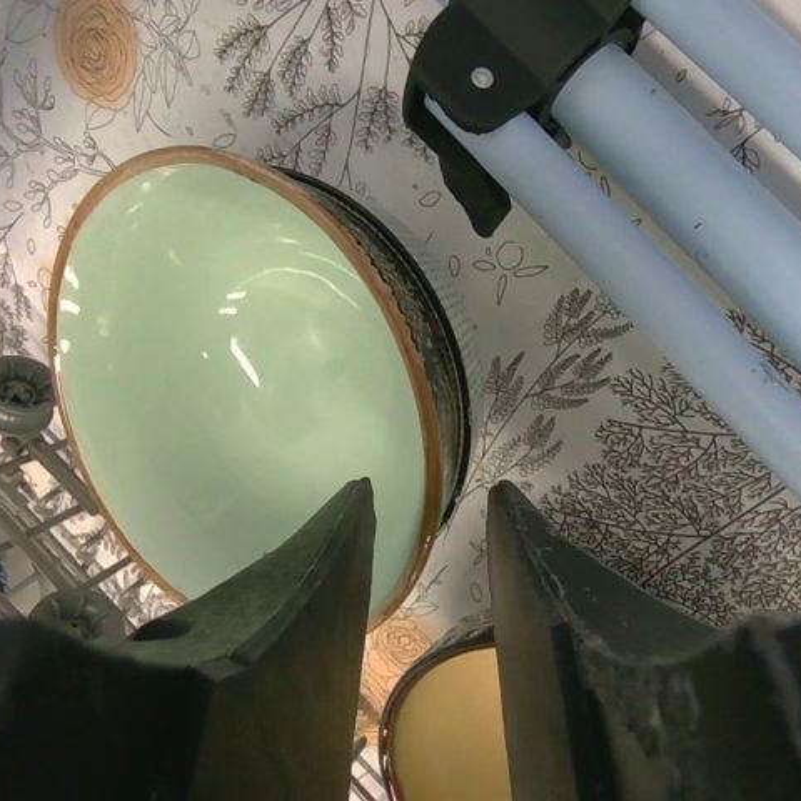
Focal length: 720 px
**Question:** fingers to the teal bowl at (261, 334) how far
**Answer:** 70 mm

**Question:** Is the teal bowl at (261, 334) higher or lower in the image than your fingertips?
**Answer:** higher

